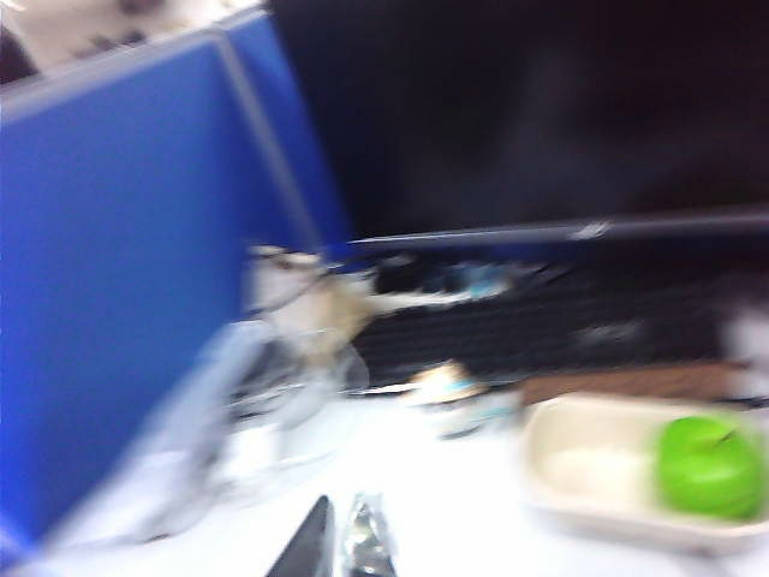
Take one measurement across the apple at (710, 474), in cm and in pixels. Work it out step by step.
Actual size ≈ 7.1 cm
Endpoints: (710, 416), (710, 515)
Apparent size = 515 - 416 = 99 px
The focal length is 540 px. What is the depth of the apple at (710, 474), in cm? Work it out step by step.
Depth = focal length * actual size / apparent size = 540 * 7.1 / 99 = 38.7 cm
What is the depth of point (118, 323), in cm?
70.4
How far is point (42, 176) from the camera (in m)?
0.626
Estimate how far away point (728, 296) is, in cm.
61.6
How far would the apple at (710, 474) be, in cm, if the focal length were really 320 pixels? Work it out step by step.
Depth = focal length * actual size / apparent size = 320 * 7.1 / 99 = 22.9 cm
